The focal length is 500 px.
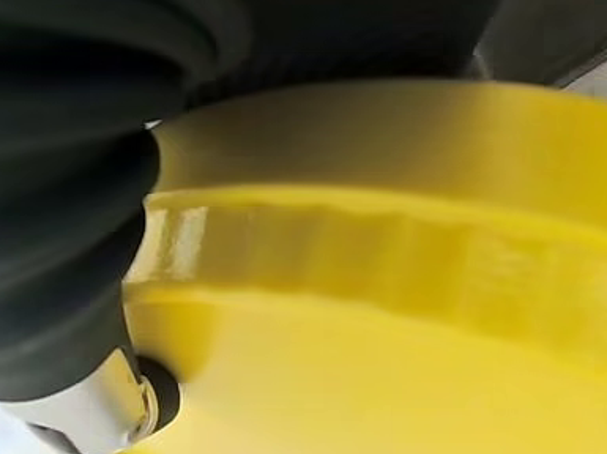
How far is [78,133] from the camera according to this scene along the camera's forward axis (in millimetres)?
50

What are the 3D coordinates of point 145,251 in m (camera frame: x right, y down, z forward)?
(-0.026, 0.004, 0.080)

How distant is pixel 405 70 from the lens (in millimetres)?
88

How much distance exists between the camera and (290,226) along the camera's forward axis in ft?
0.226

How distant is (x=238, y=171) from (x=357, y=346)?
0.044 m

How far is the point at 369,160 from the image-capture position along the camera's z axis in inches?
2.60

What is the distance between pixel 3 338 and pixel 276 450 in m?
0.103

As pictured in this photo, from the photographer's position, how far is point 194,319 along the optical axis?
10.7 centimetres

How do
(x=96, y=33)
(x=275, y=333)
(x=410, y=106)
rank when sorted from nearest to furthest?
(x=96, y=33)
(x=410, y=106)
(x=275, y=333)

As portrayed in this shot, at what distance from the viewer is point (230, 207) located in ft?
0.242

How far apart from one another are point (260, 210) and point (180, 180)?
1.4cm

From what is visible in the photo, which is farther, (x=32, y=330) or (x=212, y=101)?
(x=212, y=101)

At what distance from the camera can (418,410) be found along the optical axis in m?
0.105

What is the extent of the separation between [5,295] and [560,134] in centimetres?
6.7

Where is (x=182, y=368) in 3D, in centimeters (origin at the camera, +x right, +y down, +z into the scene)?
(-3.2, 3.7, 12.5)

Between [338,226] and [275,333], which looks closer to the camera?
[338,226]

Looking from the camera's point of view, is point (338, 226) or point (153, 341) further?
point (153, 341)

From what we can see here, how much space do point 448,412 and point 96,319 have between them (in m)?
0.073

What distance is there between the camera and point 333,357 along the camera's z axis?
0.332 ft

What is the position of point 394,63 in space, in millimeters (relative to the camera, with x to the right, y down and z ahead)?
(14, -25, 86)

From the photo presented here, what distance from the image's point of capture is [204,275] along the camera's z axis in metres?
0.072

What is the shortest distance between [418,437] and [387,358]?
31 millimetres

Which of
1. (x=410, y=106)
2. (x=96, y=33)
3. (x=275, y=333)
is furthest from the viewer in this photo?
(x=275, y=333)
